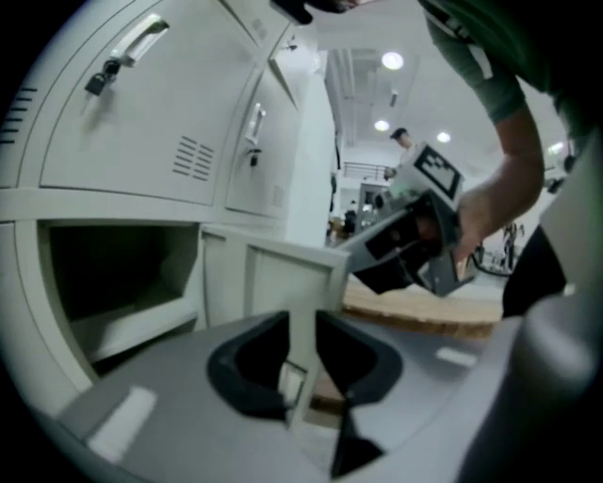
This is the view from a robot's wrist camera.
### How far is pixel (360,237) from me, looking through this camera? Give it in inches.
5.0

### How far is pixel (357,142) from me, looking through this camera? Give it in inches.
199.1

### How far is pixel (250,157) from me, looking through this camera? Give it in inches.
11.8

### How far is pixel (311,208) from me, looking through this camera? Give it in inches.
29.6

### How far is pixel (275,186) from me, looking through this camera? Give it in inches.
17.2

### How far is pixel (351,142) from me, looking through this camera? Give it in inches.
202.3

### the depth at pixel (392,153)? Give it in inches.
185.4

